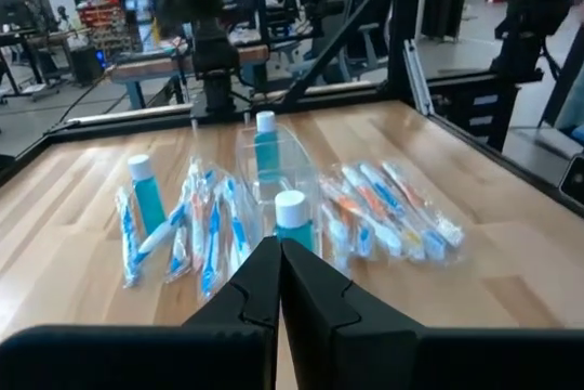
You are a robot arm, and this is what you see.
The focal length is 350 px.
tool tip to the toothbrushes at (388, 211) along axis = 9.6in
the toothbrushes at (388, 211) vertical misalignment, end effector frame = down 3.3in
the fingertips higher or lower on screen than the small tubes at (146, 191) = lower
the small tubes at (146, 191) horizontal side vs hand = left
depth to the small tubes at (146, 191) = 14.5in
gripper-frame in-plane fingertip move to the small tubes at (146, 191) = left 4.5in / down 2.5in
